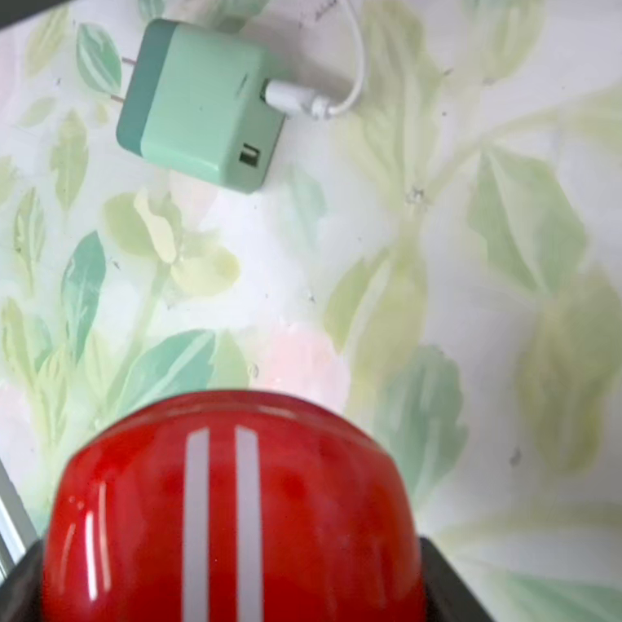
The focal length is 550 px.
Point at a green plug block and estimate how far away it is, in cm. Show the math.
Location: (199, 123)
Edges: (130, 81), (281, 127)
Span in pixels = √((281 − 130)² + (127 − 81)²) = 158 px
True span ≈ 5.1 cm
Distance = focal length × true span ÷ span in pixels = 550 × 5.1 ÷ 158 = 17.8 cm
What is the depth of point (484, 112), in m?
0.145
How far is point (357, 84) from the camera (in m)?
0.162
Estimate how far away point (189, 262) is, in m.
0.193
